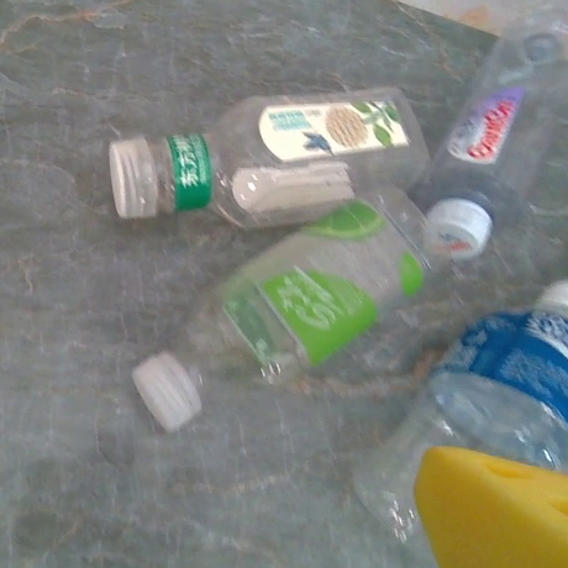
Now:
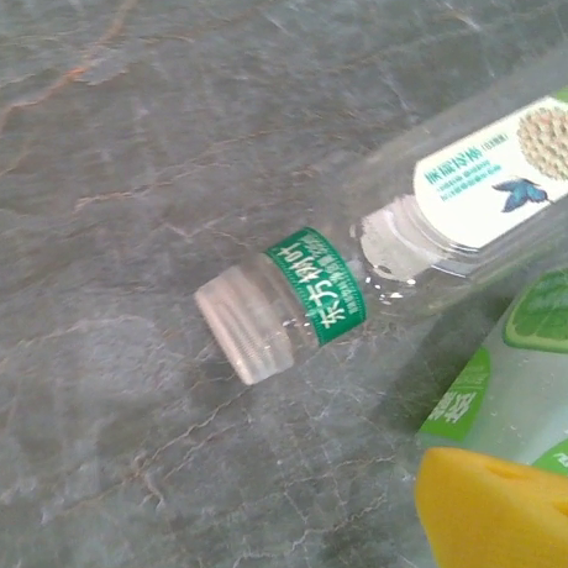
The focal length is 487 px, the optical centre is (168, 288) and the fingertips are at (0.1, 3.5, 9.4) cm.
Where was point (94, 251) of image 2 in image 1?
[53, 121]
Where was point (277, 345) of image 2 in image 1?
[149, 193]
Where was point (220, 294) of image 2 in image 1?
[127, 148]
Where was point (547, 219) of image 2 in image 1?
[327, 162]
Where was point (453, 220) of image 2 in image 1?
[275, 142]
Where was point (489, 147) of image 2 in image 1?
[309, 114]
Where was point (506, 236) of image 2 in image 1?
[301, 161]
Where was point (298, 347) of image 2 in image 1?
[161, 200]
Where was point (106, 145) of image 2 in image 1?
[90, 64]
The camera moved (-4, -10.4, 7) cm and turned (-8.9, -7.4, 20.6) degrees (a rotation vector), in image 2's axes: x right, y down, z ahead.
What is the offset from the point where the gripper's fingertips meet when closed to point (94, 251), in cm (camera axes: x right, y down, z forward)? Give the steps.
Same point in image 1: (53, 121)
Lens distortion: small
With the camera's turn undone = (53, 121) rotated by (8.9, 7.4, -20.6) degrees = (46, 82)
Disparity in y = 82 − 251 = -169 px
Pixels from centre = 82 − 288 = -206 px
Depth = (focal length × move down − pixels from centre × move ahead) ÷ disparity = (487 × (-10.4) − (-206) × 7) ÷ (-169) = (-5064.8 − (-1442)) ÷ (-169) = -3622.8 ÷ (-169) = 21.4 cm
Right of the camera = (x − centre x) × depth ÷ focal length = (94 − 168) × 21.4 ÷ 487 = -3.3 cm
Down from the camera = (y − centre y) × depth ÷ focal length = (251 − 288) × 21.4 ÷ 487 = -1.6 cm
From the fingertips = (right, down, depth) − fingertips = (-3.3, -1.6, 21.4) − (0.1, 3.5, 9.4) = (-3.4, -5.1, 12.0) cm
Is that point where the fingertips would close? no
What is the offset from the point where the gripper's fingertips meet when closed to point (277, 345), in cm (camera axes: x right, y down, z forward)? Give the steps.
Same point in image 1: (149, 193)
Lens distortion: small
With the camera's turn undone = (149, 193) rotated by (8.9, 7.4, -20.6) degrees = (164, 115)
Disparity in y = 115 − 345 = -230 px
Pixels from centre = 115 − 288 = -173 px
Depth = (focal length × move down − pixels from centre × move ahead) ÷ disparity = (487 × (-10.4) − (-173) × 7) ÷ (-230) = (-5064.8 − (-1211)) ÷ (-230) = -3853.8 ÷ (-230) = 16.8 cm
Right of the camera = (x − centre x) × depth ÷ focal length = (277 − 168) × 16.8 ÷ 487 = 3.8 cm
Down from the camera = (y − centre y) × depth ÷ focal length = (345 − 288) × 16.8 ÷ 487 = 2.0 cm
From the fingertips = (right, down, depth) − fingertips = (3.8, 2.0, 16.8) − (0.1, 3.5, 9.4) = (3.7, -1.5, 7.4) cm
Is that point where the fingertips would close? no
